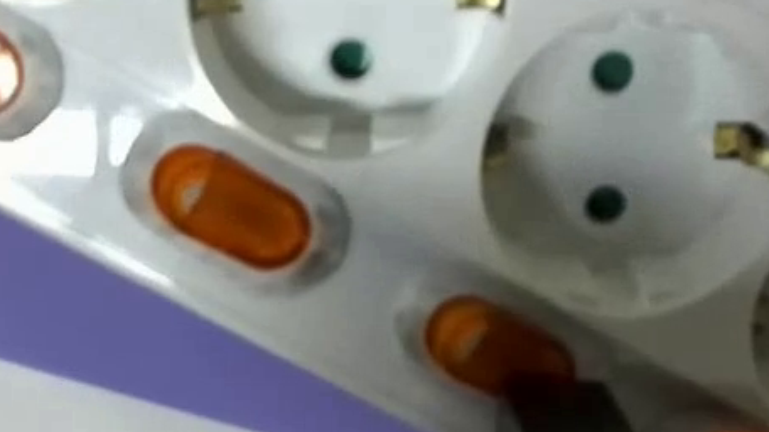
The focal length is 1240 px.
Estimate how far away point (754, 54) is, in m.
0.153
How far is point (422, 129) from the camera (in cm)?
16.2
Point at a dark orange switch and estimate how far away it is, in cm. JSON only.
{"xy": [481, 340], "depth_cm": 16.8}
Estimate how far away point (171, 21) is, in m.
0.154
